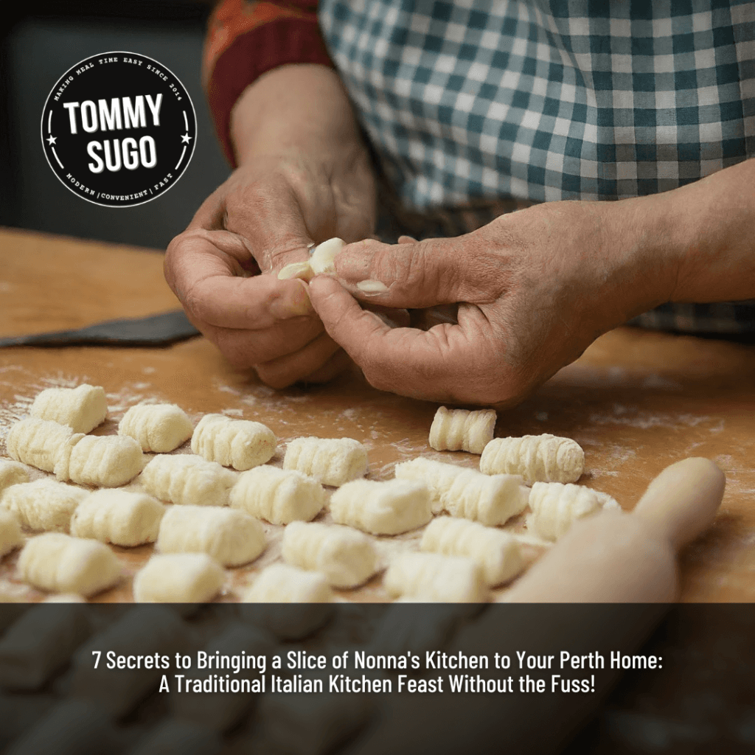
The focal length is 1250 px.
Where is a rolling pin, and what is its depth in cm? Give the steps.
Pixel: (629, 543)
Opposite edges: (505, 601), (724, 483)
Apparent size = √((724 - 505)² + (601 - 483)²) = 249 px
Real size ≈ 11.5 cm
Distance = focal length · real size / apparent size = 1250 · 11.5 / 249 = 57.7 cm
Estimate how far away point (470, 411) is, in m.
0.77
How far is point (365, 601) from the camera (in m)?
0.62
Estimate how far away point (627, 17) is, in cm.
82.4
